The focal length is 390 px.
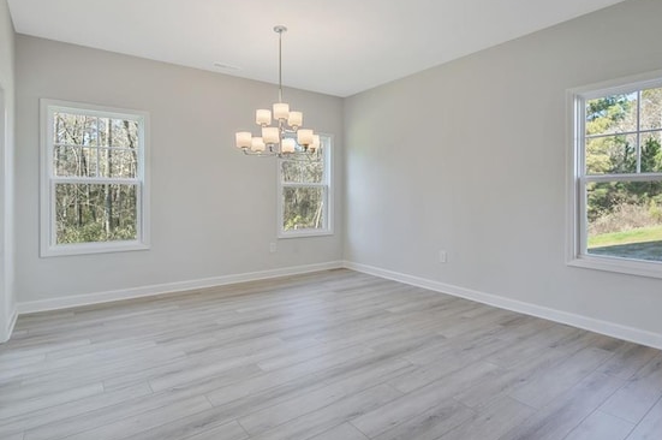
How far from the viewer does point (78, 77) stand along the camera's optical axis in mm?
4228

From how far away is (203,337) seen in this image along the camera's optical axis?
329 centimetres

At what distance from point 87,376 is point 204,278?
8.12 ft

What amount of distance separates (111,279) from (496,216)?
14.2ft

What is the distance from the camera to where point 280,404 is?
222 cm

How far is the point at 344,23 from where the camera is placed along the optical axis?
11.7 feet

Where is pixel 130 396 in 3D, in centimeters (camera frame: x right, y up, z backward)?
(-119, -105, -235)

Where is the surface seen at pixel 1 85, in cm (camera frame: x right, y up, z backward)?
(-255, 104, -310)

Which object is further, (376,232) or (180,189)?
(376,232)

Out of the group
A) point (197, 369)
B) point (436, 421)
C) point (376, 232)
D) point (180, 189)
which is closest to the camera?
point (436, 421)

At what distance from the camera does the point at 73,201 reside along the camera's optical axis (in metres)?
4.33

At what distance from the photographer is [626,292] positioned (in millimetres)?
3117

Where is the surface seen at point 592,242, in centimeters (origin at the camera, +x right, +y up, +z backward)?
(238, -20, -341)

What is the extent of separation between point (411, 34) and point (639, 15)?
186 centimetres

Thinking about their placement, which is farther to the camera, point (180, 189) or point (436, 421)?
point (180, 189)

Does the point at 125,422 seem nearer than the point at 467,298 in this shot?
Yes

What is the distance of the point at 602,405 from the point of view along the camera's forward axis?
215 cm

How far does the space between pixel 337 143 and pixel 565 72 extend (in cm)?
345

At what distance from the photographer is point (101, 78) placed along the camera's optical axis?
435 cm

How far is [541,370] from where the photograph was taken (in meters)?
2.59

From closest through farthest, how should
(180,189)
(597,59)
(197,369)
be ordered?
(197,369) → (597,59) → (180,189)

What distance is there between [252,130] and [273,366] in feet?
11.5

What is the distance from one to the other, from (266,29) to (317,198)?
289 centimetres
